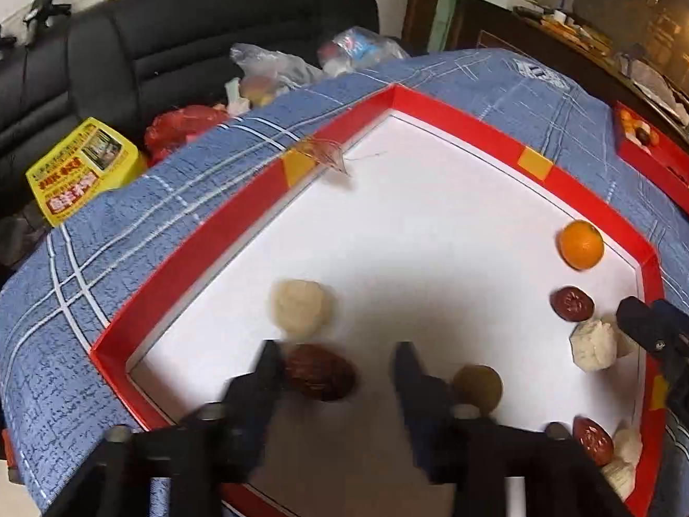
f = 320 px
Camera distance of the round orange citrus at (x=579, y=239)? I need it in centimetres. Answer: 15.4 cm
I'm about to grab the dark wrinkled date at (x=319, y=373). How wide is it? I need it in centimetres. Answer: 1.9 cm
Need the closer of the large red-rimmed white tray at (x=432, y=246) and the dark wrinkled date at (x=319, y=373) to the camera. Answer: the dark wrinkled date
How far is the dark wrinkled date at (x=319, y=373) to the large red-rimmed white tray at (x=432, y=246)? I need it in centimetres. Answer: 9.5 cm
